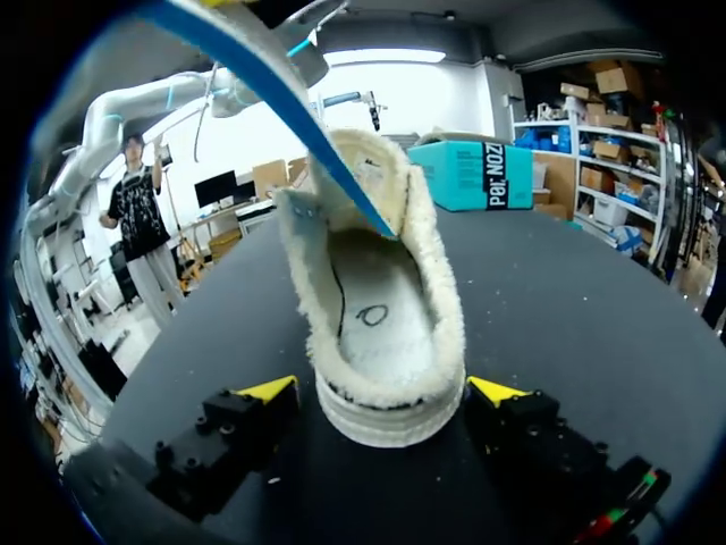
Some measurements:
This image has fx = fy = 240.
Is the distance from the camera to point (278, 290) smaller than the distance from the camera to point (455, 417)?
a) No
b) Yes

a

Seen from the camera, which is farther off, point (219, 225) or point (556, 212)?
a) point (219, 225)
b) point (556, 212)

a

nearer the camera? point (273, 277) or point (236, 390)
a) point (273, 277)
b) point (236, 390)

b

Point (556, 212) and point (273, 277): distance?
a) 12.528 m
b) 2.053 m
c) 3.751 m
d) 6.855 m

b

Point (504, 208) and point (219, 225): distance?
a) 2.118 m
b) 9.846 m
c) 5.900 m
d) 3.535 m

d

